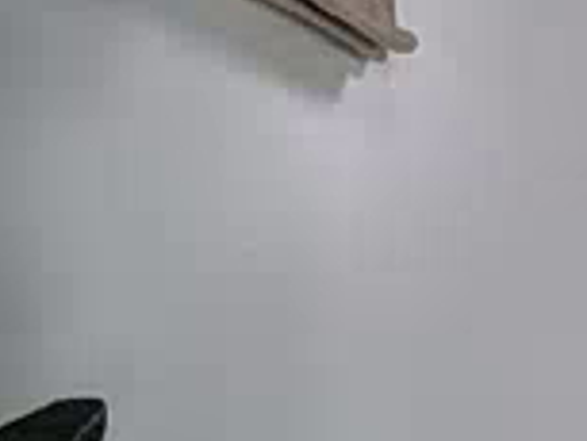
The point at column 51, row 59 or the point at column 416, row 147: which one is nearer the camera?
The point at column 51, row 59

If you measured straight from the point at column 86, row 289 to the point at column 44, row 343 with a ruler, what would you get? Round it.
~2 centimeters

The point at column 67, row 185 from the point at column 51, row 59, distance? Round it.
~4 centimeters

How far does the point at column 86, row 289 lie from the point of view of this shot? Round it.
~23 centimeters

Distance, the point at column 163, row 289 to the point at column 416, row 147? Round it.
~13 centimeters

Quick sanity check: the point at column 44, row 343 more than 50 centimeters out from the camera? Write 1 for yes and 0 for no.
0

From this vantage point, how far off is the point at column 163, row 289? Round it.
~24 centimeters

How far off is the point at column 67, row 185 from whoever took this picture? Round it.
~23 centimeters

